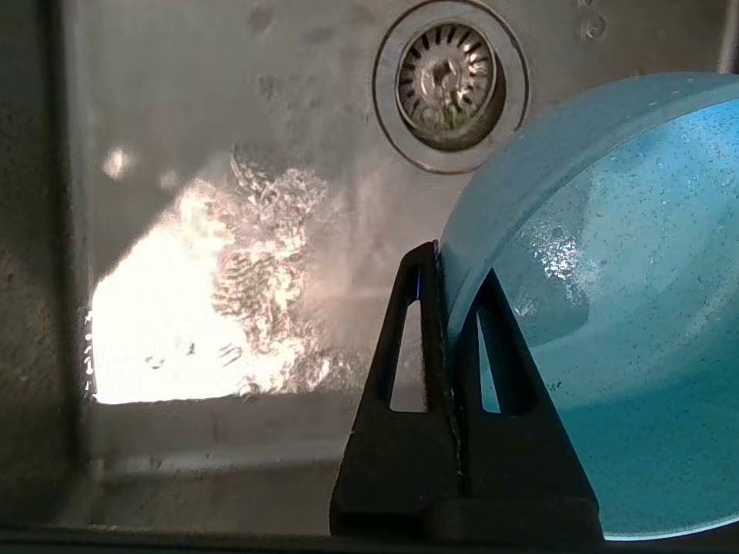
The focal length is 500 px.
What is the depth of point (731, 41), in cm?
37.1
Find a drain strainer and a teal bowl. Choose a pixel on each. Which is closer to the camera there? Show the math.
Drain strainer: pixel (452, 85), depth ≈ 33.7 cm
Teal bowl: pixel (667, 216), depth ≈ 14.8 cm
Comparison: 14.8 < 33.7
Answer: teal bowl
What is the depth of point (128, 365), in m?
0.305
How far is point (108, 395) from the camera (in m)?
0.304
